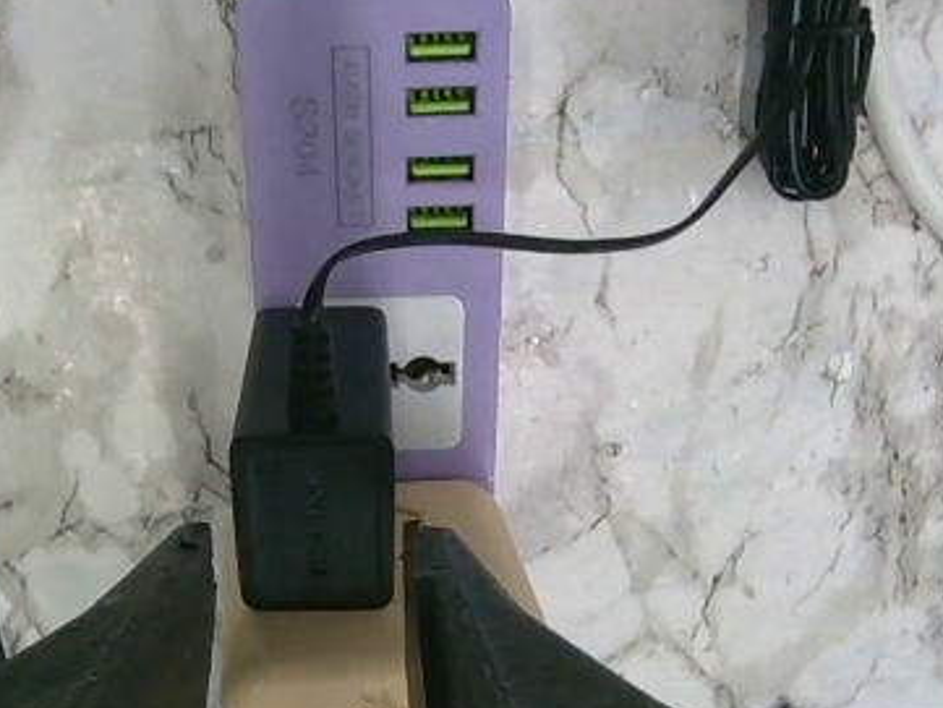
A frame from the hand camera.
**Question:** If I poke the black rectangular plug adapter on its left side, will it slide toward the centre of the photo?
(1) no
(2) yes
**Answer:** (2)

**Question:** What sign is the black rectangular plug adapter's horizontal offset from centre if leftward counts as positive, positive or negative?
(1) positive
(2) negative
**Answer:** (1)

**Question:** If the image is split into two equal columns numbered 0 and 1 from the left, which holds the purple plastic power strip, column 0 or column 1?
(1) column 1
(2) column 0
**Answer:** (2)

